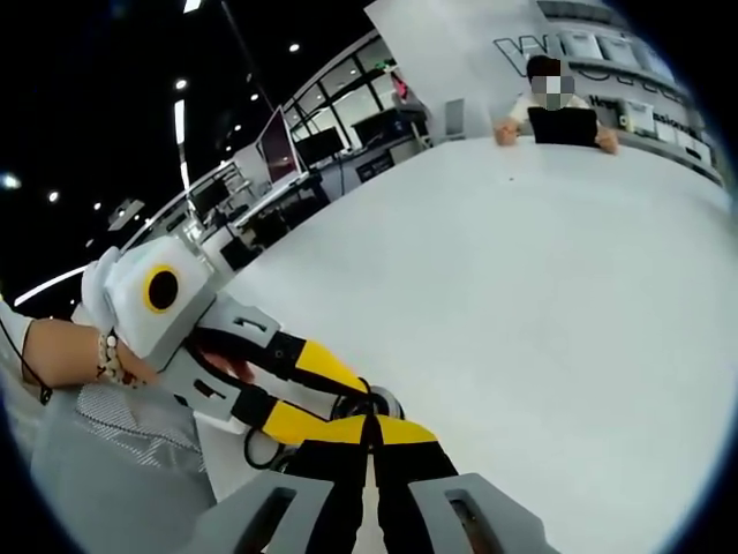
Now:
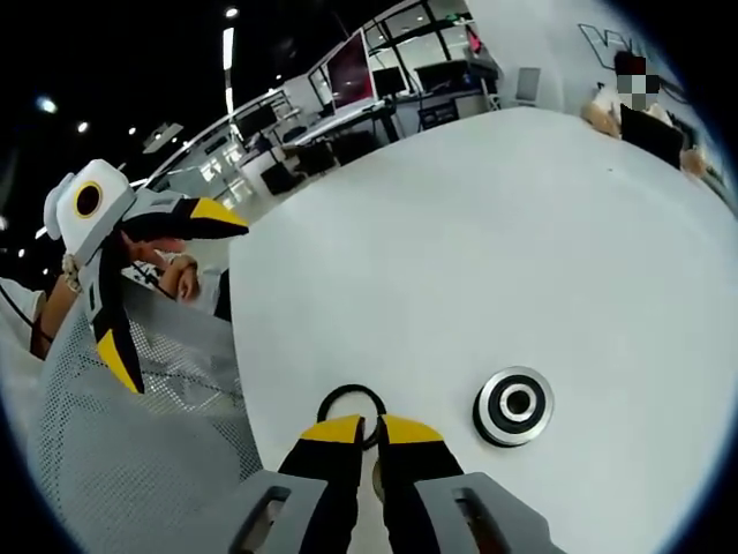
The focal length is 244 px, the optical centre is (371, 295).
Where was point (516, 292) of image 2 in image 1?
[387, 324]
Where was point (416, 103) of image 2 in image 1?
[354, 160]
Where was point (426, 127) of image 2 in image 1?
[363, 181]
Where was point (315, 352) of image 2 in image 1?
hidden
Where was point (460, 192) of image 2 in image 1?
[360, 247]
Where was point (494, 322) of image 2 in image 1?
[365, 353]
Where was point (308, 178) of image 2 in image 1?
[265, 250]
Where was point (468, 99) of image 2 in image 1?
[402, 146]
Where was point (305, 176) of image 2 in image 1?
[261, 248]
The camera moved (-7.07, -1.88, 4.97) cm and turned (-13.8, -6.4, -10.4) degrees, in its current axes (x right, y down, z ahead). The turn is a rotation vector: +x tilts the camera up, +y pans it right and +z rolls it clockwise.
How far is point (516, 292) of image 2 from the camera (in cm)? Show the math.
Same point in image 1: (387, 324)
Lens distortion: too large to triangulate
Estimated depth ≈ 16.0 cm
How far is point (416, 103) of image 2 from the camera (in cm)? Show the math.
Same point in image 1: (354, 160)
Lens distortion: too large to triangulate
Estimated depth ≈ 144.8 cm
